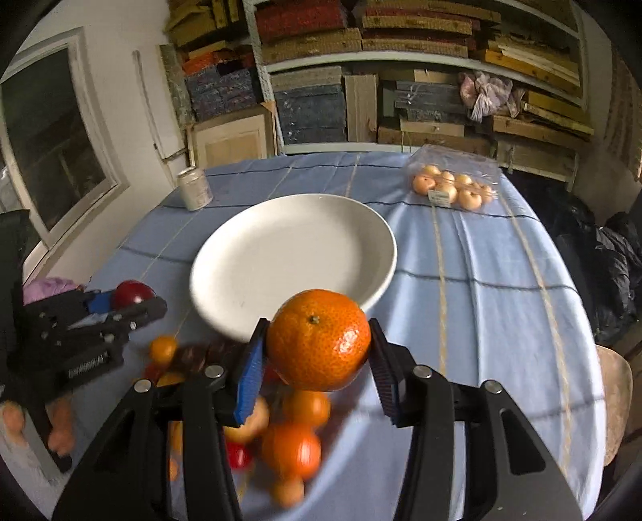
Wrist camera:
In this picture, how far from the camera is the mandarin at pixel (x=319, y=341)? [m] Answer: 0.093 m
How far back is the surface at (x=285, y=140) relative to the surface at (x=455, y=126), as seen by the camera? [m] Answer: 0.362 m
The surface at (x=461, y=144) — depth? [m] Answer: 1.045 m
More than 0.4 m between the camera and the surface at (x=472, y=356)? Yes or no? Answer: no
